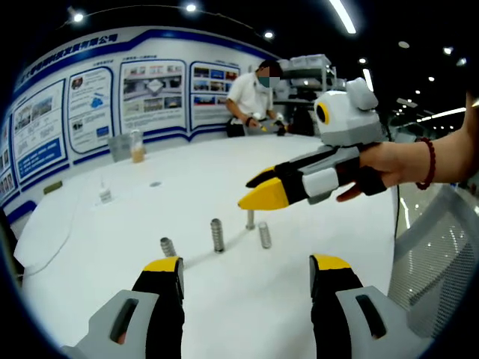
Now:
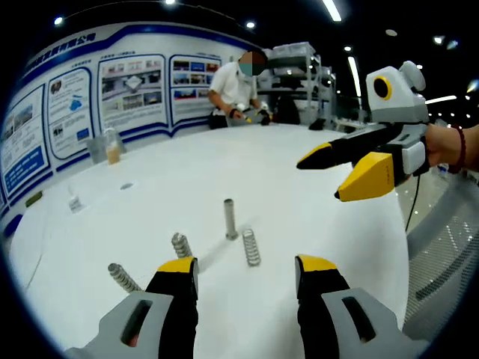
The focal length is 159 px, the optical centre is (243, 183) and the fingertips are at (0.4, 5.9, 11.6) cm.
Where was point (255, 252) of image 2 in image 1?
[268, 239]
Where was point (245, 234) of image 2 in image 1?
[261, 226]
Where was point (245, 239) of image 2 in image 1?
[260, 230]
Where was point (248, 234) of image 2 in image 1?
[263, 226]
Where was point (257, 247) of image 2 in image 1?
[269, 236]
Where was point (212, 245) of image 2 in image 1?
[235, 233]
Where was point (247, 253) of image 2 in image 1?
[262, 239]
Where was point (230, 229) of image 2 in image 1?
[249, 221]
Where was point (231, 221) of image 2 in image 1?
[251, 215]
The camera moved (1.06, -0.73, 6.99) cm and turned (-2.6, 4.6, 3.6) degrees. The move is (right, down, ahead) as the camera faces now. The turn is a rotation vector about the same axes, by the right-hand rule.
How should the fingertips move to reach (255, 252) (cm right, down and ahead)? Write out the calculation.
Same point in image 1: (268, 239)
Lens distortion: too large to triangulate
Estimated depth ≈ 17.4 cm
Right of the camera ≈ 1.5 cm
Down from the camera ≈ 8.2 cm
From the fingertips = (right, down, depth) - fingertips = (1.5, 8.2, 17.4) - (0.4, 5.9, 11.6) = (1.1, 2.3, 5.8) cm
Is that point where the fingertips would close? no
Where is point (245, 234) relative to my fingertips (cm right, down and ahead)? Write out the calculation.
Same point in image 1: (261, 226)
Lens distortion: small
Corrected for the turn = (261, 226) rotated by (2.6, -4.6, -3.6) degrees = (250, 217)
Disparity in y = 217 - 234 = -17 px
Pixels from centre = 217 - 183 = 34 px
Depth = (focal length * move down - pixels from centre * move ahead) / disparity = (159 * (-0.73) - 34 * 6.99) / (-17) = (-116.07 - 237.66) / (-17) = -353.73 / (-17) = 20.8 cm
Right of the camera ≈ 0.4 cm
Down from the camera ≈ 7.0 cm
From the fingertips = (right, down, depth) - fingertips = (0.4, 7.0, 20.8) - (0.4, 5.9, 11.6) = (0.0, 1.1, 9.2) cm
Is that point where the fingertips would close? no
